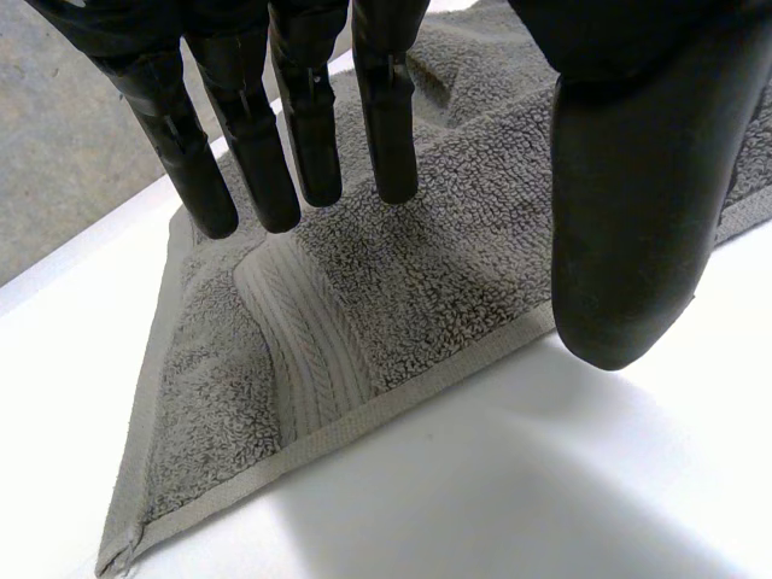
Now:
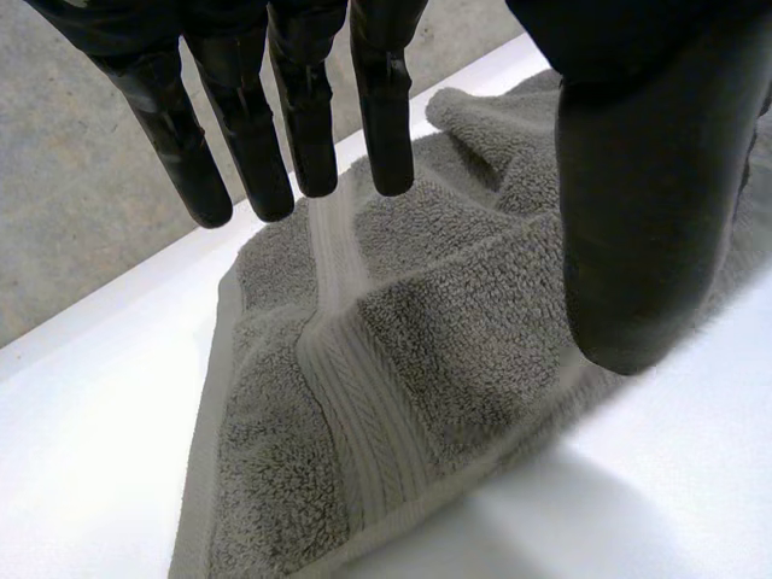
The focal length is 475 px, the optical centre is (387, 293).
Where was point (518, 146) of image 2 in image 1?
[463, 56]
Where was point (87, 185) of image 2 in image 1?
[33, 136]
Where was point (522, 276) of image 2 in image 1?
[453, 180]
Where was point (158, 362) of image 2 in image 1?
[114, 308]
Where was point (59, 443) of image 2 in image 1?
[15, 392]
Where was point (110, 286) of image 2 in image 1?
[71, 243]
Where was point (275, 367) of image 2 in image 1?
[214, 292]
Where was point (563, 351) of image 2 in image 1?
[497, 251]
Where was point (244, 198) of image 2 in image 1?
hidden
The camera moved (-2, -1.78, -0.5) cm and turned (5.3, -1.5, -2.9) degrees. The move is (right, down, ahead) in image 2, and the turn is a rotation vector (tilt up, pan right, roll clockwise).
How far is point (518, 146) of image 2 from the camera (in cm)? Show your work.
Match in image 1: (463, 56)
Lens distortion: small
Without the rotation = (463, 56) rotated by (-5.3, 1.5, 2.9) degrees = (483, 112)
Parallax in x = 483 - 518 = -35 px
Pixels from centre = 483 - 387 = 96 px
Depth = (focal length * move right - pixels from centre * move ahead) / parallax = (475 * (-2) - 96 * (-0.5)) / (-35) = (-950 - (-48)) / (-35) = -902 / (-35) = 25.8 cm
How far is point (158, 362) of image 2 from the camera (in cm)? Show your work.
Match in image 1: (114, 308)
Lens distortion: small
Without the rotation = (114, 308) rotated by (-5.3, 1.5, 2.9) degrees = (127, 338)
Parallax in x = 127 - 158 = -31 px
Pixels from centre = 127 - 387 = -260 px
Depth = (focal length * move right - pixels from centre * move ahead) / parallax = (475 * (-2) - (-260) * (-0.5)) / (-31) = (-950 - 130) / (-31) = -1080 / (-31) = 34.8 cm
